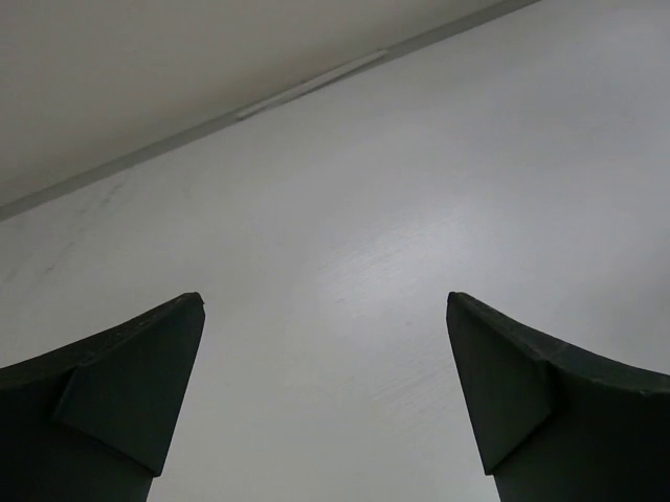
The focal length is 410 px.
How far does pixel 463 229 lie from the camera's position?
0.501m

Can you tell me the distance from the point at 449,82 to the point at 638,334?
0.398 m

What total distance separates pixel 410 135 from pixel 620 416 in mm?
518

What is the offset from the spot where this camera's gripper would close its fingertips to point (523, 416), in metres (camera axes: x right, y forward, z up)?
(0.047, -0.060, -0.019)

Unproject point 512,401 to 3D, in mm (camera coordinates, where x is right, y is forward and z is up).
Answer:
(41, 95, -34)

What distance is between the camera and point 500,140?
54.3 centimetres

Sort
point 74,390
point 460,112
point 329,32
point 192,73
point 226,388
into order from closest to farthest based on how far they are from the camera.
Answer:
point 74,390 < point 226,388 < point 192,73 < point 329,32 < point 460,112

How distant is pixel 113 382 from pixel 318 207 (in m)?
0.420

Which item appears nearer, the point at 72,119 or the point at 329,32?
the point at 72,119

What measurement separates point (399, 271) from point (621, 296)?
0.266 m

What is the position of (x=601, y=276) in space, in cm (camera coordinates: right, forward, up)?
(31.7, 48.8, -2.4)

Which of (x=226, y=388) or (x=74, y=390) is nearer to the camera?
(x=74, y=390)

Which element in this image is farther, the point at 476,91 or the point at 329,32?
the point at 476,91

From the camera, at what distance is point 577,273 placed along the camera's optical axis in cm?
48.9

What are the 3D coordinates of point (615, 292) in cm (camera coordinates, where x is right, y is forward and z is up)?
(33.0, 48.3, -4.2)

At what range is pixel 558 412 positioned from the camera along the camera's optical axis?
75mm

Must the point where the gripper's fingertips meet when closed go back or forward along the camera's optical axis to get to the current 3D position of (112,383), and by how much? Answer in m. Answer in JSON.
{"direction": "back", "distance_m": 0.057}

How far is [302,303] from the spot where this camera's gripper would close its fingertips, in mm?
319

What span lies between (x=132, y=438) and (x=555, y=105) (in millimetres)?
637

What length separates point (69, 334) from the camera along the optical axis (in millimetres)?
443

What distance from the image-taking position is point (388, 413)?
1.416ft

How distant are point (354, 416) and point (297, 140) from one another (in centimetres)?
34.2

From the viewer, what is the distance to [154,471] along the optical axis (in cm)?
11.3

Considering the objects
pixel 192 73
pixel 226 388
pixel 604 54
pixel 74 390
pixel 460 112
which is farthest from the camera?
pixel 604 54

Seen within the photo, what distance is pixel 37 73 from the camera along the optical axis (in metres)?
0.378

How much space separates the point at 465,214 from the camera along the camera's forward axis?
507 mm

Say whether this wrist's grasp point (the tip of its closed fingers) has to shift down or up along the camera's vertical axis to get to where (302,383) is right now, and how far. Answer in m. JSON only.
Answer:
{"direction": "down", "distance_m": 0.119}
